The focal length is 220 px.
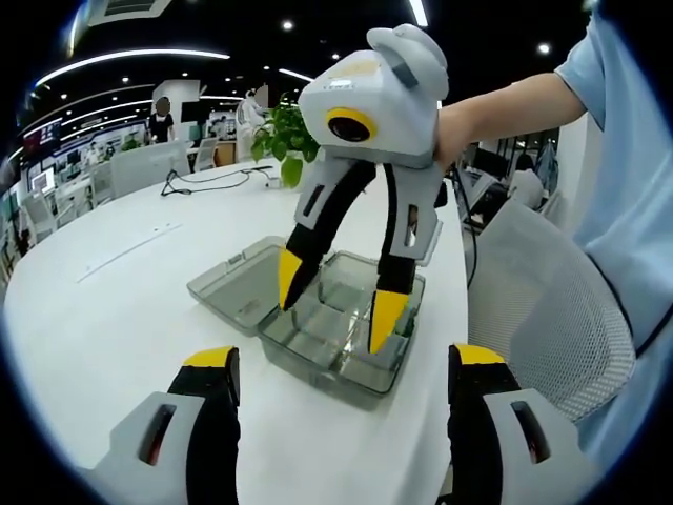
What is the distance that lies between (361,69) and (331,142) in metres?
0.05

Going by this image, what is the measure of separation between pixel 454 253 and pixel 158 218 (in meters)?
0.71

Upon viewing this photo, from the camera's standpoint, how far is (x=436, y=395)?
0.535 feet

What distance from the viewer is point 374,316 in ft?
0.44

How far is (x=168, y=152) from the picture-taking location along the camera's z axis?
78.0 centimetres

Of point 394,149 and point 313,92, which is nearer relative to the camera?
point 313,92

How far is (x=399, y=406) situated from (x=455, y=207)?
79.4cm

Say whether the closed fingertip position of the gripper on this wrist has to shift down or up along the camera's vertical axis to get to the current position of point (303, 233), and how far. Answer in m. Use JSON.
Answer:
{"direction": "up", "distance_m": 0.072}

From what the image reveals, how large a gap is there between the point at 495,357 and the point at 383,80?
5.43 inches

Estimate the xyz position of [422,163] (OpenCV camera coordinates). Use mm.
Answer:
(48, -52, 118)

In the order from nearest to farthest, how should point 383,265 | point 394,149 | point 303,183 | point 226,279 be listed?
point 394,149 → point 383,265 → point 226,279 → point 303,183

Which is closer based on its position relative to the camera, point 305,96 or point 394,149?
point 305,96

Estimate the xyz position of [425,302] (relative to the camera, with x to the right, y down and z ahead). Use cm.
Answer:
(11.4, 7.0, 28.2)

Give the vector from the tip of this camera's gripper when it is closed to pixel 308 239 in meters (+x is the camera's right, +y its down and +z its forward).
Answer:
(-0.027, -0.067, 0.040)

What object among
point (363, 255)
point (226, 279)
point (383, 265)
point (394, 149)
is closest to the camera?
point (394, 149)

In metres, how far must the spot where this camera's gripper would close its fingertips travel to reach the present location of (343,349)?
0.10

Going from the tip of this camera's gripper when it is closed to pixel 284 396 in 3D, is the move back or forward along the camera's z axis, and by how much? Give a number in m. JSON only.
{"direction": "forward", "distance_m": 0.038}

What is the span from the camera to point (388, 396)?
163 millimetres

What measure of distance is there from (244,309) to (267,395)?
0.284 feet

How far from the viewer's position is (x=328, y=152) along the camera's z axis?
0.15 metres

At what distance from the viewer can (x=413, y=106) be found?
0.278ft

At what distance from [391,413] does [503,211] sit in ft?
1.37

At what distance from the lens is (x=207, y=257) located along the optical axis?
1.022ft

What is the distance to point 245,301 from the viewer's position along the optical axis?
21.0 cm

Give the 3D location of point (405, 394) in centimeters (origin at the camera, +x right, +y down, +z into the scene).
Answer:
(5.7, 13.0, 16.5)

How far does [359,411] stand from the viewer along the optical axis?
5.85 inches
